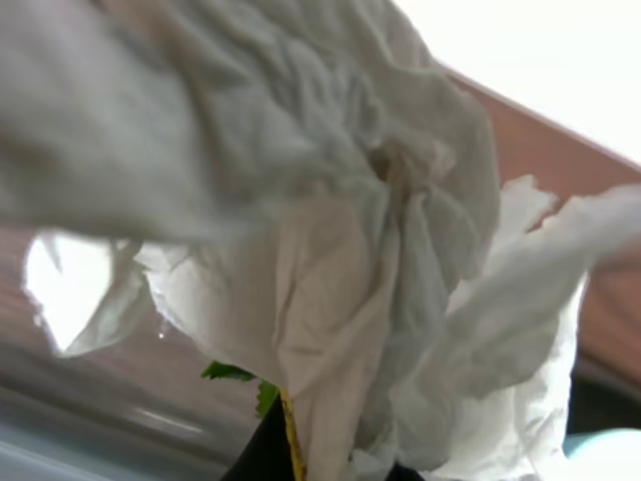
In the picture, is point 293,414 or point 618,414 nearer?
point 293,414

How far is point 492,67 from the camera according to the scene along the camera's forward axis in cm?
32.7

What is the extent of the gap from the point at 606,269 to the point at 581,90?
132 mm

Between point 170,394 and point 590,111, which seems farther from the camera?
point 590,111

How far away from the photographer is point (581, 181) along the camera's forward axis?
1.107 feet

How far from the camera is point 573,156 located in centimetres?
34.2

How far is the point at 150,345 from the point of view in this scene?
241 mm

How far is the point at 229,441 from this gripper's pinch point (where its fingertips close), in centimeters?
17.0

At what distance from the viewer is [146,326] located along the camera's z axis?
0.24 metres

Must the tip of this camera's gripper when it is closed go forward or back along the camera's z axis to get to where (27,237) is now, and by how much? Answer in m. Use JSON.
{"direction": "forward", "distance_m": 0.144}

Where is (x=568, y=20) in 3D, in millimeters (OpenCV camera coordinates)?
(155, -138, 271)

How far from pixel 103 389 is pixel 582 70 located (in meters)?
0.36

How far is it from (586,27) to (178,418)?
0.34 meters

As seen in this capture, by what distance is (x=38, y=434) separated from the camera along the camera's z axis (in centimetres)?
22.0

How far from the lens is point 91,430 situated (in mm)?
225

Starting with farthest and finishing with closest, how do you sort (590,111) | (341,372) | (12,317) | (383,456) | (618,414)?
1. (590,111)
2. (618,414)
3. (12,317)
4. (341,372)
5. (383,456)

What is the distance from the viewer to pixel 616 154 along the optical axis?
35.1cm

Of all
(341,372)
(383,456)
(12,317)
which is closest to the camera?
(383,456)

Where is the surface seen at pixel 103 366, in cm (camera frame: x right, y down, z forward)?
(-11.9, 6.9, 23.4)

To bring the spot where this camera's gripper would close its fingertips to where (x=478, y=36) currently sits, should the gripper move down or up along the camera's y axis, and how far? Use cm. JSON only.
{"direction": "up", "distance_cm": 17.8}

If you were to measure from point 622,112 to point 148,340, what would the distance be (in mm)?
360

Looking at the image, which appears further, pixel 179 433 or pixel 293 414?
pixel 179 433

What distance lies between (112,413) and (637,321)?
0.35 metres

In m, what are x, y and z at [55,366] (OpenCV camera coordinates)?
(-0.143, 0.068, 0.230)

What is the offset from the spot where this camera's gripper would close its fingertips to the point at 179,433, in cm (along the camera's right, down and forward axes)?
(-7.5, 7.1, 13.9)

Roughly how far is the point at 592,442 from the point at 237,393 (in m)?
0.20

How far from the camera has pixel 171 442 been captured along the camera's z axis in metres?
0.23
